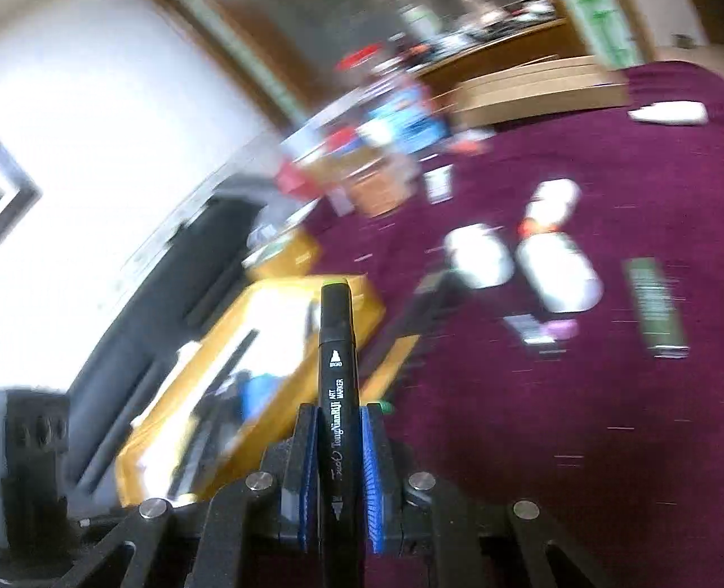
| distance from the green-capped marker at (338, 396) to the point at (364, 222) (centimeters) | 44.3 |
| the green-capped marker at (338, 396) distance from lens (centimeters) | 11.8 |
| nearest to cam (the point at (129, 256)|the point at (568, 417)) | point at (568, 417) |
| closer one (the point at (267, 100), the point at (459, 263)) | point at (459, 263) |
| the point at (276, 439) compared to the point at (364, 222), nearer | point at (276, 439) |
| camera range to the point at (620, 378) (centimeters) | 16.0 |
